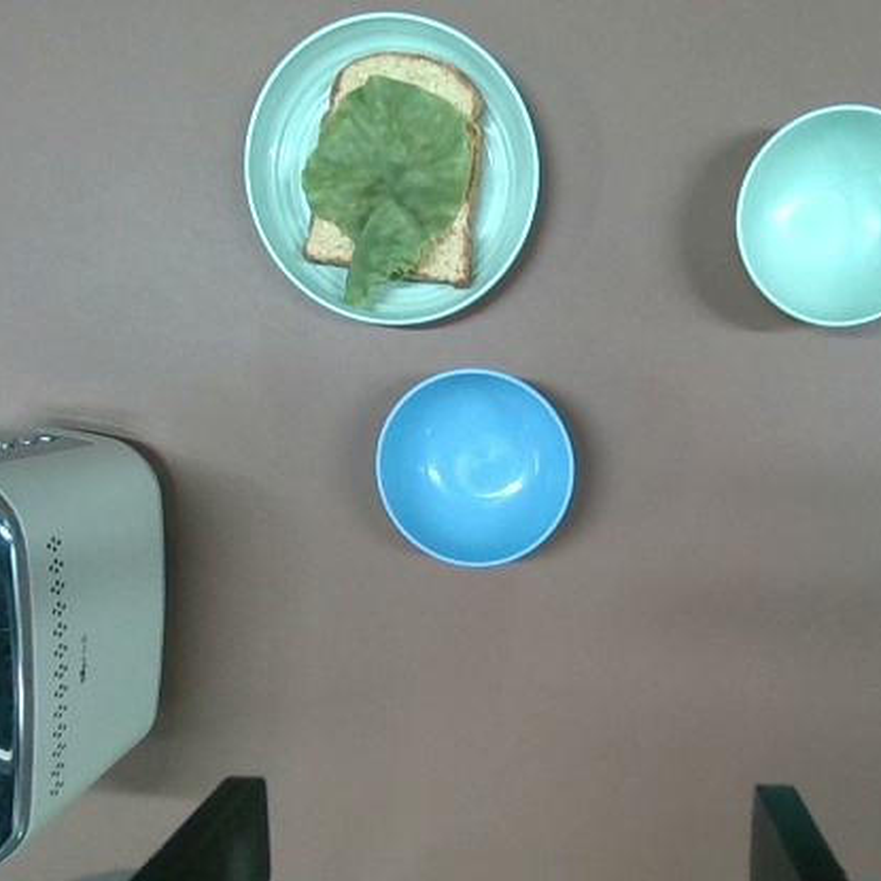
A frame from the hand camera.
(1) gripper has to go right for the toaster? True or false?
Solution: false
(2) Along the tool's pointing axis, how far past the tip is the toaster? Measure in cm.
Solution: 29.2 cm
